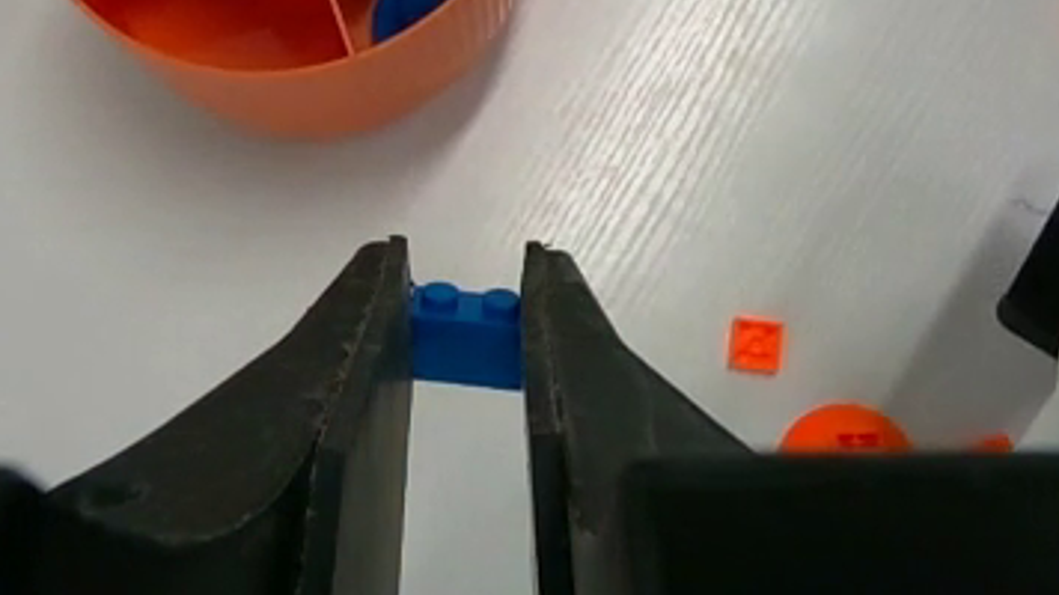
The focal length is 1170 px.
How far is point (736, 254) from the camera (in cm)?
39.3
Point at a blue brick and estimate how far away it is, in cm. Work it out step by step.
Location: (465, 337)
Edges: (467, 293), (467, 385)
Apparent span = 385 - 293 = 92 px
True span ≈ 1.1 cm
Distance = focal length · true span / apparent span = 1170 · 1.1 / 92 = 14.0 cm
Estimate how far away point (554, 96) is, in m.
0.407
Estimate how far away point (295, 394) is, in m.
0.095
